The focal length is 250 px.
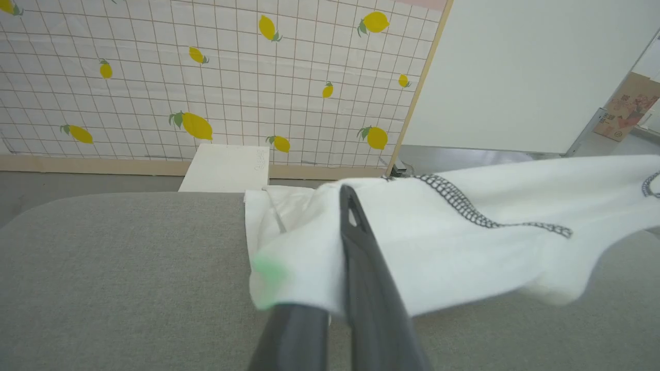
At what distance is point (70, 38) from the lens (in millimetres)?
585

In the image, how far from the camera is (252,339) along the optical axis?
0.225 metres

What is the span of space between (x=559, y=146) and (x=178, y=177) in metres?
1.879

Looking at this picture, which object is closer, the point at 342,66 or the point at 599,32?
the point at 342,66

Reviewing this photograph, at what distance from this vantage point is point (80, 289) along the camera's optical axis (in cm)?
23.7

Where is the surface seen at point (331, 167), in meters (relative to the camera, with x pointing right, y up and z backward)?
(0.013, 0.038, -0.971)

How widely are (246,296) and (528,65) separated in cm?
132.5

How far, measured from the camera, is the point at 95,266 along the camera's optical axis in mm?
258

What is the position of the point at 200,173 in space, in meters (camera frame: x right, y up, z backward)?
(-0.363, 0.011, -0.721)

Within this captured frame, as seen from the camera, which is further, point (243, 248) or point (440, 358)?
point (243, 248)

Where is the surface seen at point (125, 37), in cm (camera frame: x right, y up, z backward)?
(-50.3, 34.6, -60.8)

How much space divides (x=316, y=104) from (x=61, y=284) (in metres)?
0.695

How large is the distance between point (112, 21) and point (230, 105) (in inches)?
12.84

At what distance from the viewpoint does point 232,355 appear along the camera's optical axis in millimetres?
214

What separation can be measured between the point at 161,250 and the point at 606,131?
10.310 ft

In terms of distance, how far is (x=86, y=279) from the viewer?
246 millimetres

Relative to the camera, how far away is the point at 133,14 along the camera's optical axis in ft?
1.904

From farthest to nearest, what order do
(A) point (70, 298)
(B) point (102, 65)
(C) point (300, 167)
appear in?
(C) point (300, 167) > (B) point (102, 65) > (A) point (70, 298)

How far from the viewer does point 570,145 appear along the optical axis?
1.376m

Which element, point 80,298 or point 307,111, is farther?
point 307,111

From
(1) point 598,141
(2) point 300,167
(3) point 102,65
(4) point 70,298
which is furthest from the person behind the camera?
(1) point 598,141

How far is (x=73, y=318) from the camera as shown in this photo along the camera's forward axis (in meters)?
0.216

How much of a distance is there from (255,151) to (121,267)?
61.1cm
